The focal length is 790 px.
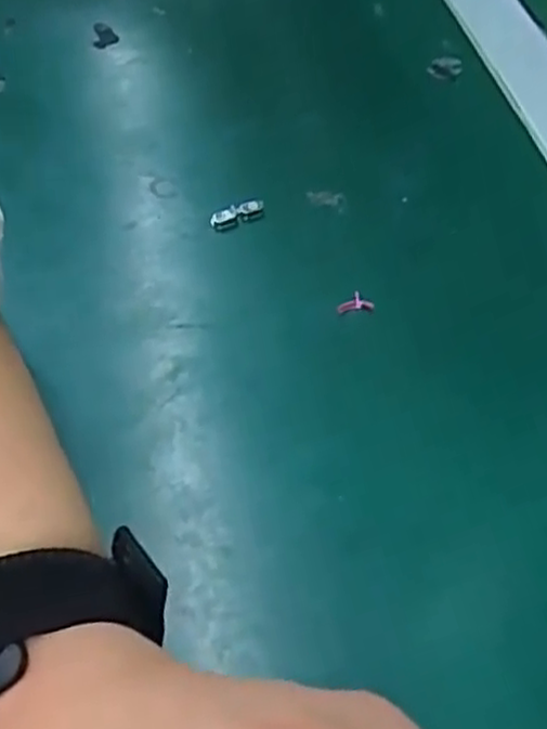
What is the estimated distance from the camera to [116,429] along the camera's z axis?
0.956 feet

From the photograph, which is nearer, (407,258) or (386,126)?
(407,258)

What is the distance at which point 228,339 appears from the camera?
0.313 m

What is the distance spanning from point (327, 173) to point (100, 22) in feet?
0.592

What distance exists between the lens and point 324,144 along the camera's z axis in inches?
14.91

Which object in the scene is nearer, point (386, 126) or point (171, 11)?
point (386, 126)

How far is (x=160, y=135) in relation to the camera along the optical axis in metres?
0.381

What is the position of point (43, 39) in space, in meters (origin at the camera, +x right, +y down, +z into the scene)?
(-0.131, -0.186, 0.434)

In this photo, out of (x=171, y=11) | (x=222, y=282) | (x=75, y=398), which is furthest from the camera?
(x=171, y=11)

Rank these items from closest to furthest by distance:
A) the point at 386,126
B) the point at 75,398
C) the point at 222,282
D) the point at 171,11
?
the point at 75,398 < the point at 222,282 < the point at 386,126 < the point at 171,11

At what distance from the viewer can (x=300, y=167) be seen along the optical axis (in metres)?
0.366

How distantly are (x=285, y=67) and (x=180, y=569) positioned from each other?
0.277m

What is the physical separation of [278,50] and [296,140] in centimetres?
8.1

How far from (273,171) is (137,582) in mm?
226

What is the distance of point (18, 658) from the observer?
0.546 feet

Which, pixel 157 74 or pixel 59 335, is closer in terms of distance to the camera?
pixel 59 335

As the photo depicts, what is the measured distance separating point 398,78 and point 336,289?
0.161 meters

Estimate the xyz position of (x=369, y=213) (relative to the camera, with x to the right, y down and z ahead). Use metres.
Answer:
(0.044, -0.069, 0.359)

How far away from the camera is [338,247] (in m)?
0.341

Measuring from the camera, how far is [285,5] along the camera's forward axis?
1.495ft

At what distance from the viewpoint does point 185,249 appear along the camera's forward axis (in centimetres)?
34.1

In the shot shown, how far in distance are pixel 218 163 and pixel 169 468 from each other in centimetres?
16.1

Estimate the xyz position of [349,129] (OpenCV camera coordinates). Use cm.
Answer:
(3.8, -11.9, 39.5)
